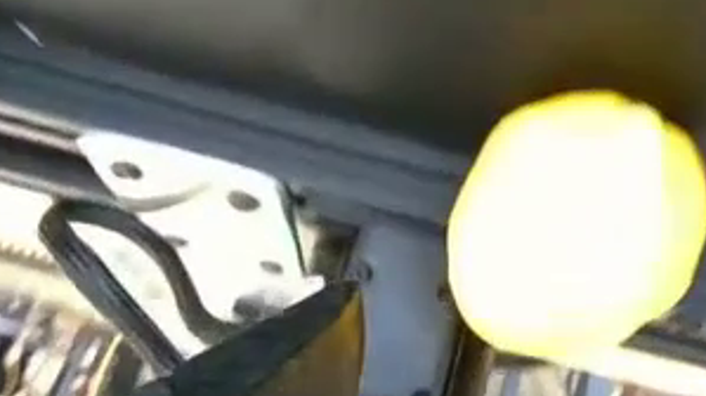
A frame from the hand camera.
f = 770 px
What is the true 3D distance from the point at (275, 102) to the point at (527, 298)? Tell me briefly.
They're about 9.2 centimetres apart.

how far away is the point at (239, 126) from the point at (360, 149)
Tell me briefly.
~3.0 centimetres

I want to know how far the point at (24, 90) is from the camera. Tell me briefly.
The point at (24, 90) sits about 20.3 centimetres away.

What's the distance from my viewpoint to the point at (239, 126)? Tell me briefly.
It's roughly 20.0 centimetres from the lens.

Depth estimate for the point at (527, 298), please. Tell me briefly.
I'd say 13.7 centimetres.

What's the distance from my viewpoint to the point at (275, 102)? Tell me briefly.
Approximately 20.0 centimetres.

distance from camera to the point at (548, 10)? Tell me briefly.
Approximately 13.7 centimetres.

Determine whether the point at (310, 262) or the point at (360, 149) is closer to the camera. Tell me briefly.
The point at (360, 149) is the nearer one.

